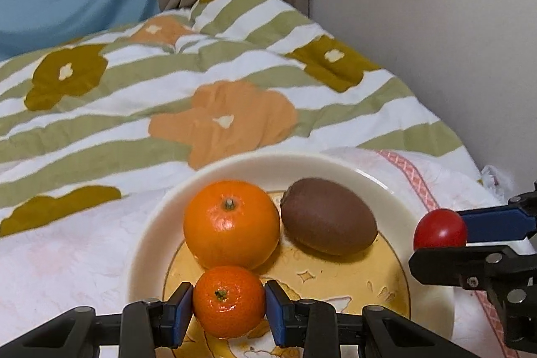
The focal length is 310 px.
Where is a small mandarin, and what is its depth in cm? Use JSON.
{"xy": [228, 302], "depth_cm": 13.1}
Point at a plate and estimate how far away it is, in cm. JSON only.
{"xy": [148, 247], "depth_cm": 18.4}
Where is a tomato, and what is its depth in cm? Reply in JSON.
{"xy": [439, 229], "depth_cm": 12.4}
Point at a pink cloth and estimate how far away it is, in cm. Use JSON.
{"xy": [28, 263], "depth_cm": 20.8}
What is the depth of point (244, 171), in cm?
21.9
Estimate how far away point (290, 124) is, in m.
0.554
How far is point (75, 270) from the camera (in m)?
0.204
